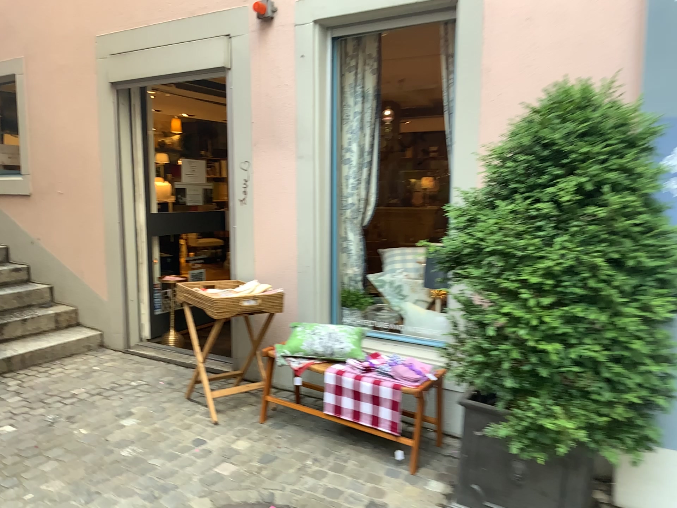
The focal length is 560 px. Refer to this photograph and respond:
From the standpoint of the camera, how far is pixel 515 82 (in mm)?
2877

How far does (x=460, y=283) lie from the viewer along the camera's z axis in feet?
7.81

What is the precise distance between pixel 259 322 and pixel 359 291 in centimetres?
74

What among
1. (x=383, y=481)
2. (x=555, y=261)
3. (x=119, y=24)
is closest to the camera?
(x=555, y=261)

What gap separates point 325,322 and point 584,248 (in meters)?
2.11

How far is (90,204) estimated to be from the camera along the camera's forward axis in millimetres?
4945

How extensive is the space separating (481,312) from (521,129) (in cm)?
73

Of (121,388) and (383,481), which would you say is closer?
(383,481)

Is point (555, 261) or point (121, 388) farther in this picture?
point (121, 388)

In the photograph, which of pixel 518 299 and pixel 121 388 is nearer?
pixel 518 299

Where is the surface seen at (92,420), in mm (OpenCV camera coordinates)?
(-1404, 972, 3299)

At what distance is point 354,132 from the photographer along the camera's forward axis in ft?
12.4

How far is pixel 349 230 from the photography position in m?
3.83

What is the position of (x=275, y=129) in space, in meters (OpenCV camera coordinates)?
(-0.38, -0.82, 3.73)

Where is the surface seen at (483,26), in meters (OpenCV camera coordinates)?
(0.79, -1.19, 2.96)

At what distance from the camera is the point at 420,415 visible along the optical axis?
301cm

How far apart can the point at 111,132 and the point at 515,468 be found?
12.9ft

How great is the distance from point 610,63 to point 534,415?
1717 mm

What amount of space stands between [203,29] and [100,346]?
9.05 feet

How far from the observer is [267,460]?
2.86 metres

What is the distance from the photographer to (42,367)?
4.27m

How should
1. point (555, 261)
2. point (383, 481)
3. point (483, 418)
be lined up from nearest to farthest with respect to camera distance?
point (555, 261) < point (483, 418) < point (383, 481)

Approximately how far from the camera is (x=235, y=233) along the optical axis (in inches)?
160
